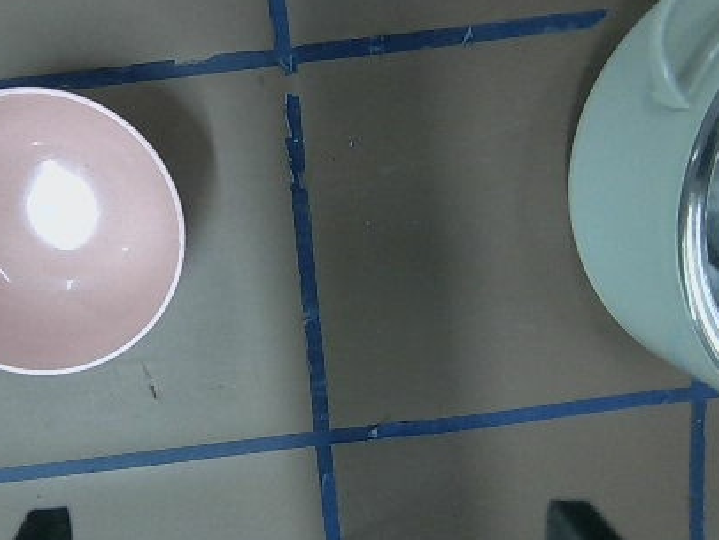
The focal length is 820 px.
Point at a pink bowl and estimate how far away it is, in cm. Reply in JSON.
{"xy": [36, 216], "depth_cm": 47.2}
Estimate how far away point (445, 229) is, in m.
0.487
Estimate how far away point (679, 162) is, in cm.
36.1
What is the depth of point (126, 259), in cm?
46.9
